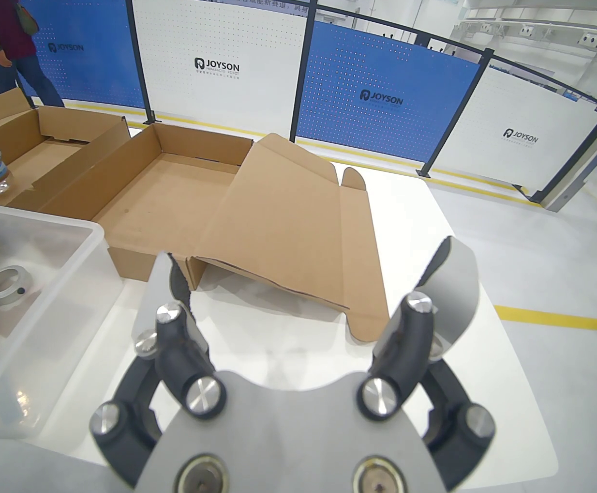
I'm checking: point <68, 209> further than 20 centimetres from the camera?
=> Yes
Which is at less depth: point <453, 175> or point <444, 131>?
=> Point <444, 131>
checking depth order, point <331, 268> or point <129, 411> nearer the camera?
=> Point <129, 411>
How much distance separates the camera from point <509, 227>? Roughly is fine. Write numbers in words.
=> Two hundred two centimetres
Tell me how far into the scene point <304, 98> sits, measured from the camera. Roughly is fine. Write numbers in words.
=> Two hundred eight centimetres
